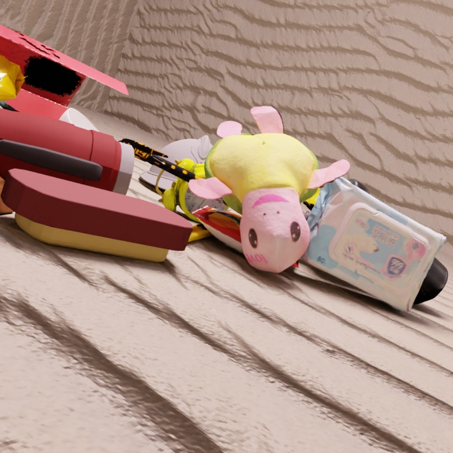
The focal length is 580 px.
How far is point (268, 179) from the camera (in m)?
0.650
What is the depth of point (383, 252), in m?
0.763
